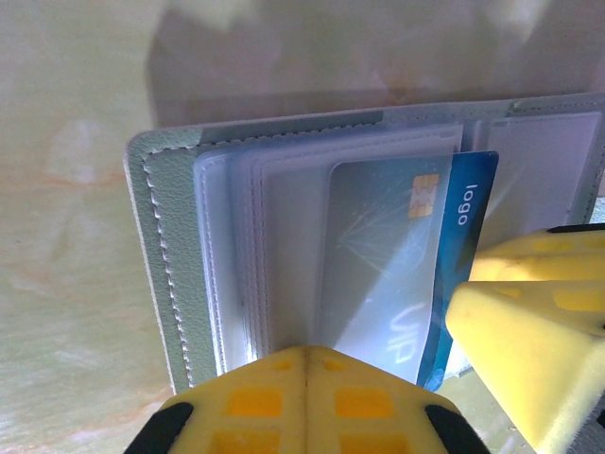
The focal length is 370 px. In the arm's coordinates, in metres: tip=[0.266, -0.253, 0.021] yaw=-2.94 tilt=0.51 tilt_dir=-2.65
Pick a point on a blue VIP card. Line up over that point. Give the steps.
Blue VIP card: pixel (395, 215)
Where the gripper would land: (306, 342)
Error right in the picture ≈ 0.021 m
Error up in the picture ≈ 0.032 m
Picture right, in the arm's axes = (cos(yaw), sin(yaw)) = (cos(-2.94), sin(-2.94)) = (-0.980, -0.200)
Picture up, in the arm's axes = (-sin(yaw), cos(yaw)) = (0.200, -0.980)
Move = error right × picture right + error up × picture up = 0.021 × (-0.980, -0.200) + 0.032 × (0.200, -0.980) = (-0.014, -0.036) m
Target = tip + move = (0.266, -0.253) + (-0.014, -0.036) = (0.252, -0.289) m
Length of the move = √((-0.014)² + (-0.036)²) = 0.039 m
Lined up to begin with (within 0.02 m)? 0.039 ≥ 0.02, so no
